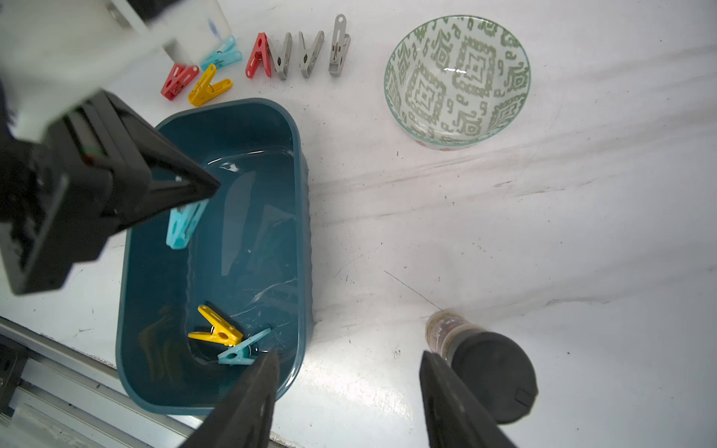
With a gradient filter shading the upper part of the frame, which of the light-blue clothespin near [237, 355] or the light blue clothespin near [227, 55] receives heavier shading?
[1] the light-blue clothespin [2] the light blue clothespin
2
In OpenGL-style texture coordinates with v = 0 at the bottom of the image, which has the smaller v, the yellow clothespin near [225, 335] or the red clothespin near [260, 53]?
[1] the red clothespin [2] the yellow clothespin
2
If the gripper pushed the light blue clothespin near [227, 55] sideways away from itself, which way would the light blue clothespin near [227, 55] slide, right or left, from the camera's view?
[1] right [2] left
2
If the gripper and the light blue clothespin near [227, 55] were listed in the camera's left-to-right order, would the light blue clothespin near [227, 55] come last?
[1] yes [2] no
2
